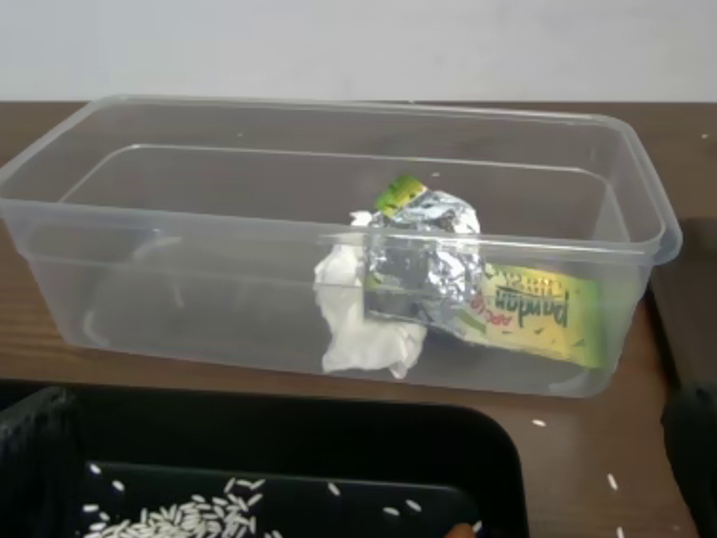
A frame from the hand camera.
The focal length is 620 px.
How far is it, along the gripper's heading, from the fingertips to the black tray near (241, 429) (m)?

0.123 m

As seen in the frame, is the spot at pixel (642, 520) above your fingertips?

No

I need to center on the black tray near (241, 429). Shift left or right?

Left

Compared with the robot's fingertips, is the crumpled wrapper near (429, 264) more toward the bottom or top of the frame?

Top

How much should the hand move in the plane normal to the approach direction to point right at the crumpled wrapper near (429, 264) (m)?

0.023 m right, 0.070 m down

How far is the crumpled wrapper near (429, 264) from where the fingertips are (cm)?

17.3 cm

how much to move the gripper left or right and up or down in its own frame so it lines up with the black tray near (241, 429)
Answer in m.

0.057 m left, 0.133 m down

